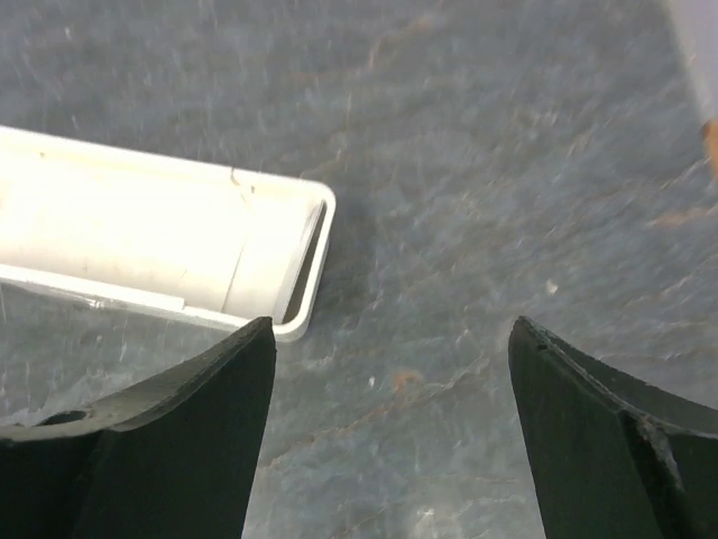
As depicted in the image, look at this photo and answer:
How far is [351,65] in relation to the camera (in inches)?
16.40

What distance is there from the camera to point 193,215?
36.3 centimetres

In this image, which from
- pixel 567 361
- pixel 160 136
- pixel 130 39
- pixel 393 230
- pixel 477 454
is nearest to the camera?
pixel 567 361

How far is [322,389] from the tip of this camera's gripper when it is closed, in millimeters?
188

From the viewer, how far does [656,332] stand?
322 mm

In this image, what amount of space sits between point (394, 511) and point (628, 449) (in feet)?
0.841

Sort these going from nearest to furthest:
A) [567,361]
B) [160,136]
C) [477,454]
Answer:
[567,361], [477,454], [160,136]

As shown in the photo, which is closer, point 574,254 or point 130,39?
point 574,254

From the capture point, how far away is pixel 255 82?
0.415 m

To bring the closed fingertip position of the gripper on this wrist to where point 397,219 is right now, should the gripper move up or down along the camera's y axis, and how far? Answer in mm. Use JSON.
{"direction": "up", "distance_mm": 55}

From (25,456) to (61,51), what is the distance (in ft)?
1.612

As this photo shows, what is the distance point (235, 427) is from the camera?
113 mm

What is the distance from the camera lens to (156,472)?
77mm

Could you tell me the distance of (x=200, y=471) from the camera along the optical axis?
9.4 centimetres

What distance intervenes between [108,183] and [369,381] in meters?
0.234

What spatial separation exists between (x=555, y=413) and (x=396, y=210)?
0.899 feet

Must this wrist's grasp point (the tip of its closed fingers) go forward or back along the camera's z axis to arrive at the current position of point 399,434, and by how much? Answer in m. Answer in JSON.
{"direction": "forward", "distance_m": 0.162}

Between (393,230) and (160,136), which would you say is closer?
(393,230)

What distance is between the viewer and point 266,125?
39.9 cm

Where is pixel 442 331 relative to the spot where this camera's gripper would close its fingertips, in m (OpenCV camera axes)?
(0.048, 0.026, 0.183)

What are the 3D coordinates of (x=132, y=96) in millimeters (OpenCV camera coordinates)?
(-186, -144, 416)

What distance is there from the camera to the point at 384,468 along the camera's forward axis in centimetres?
30.4

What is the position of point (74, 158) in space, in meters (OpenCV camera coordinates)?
(-0.192, -0.075, 0.343)

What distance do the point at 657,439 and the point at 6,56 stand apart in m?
0.547

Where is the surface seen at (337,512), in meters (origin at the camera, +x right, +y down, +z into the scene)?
(-0.013, 0.149, 0.297)

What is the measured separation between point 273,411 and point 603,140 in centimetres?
32.6
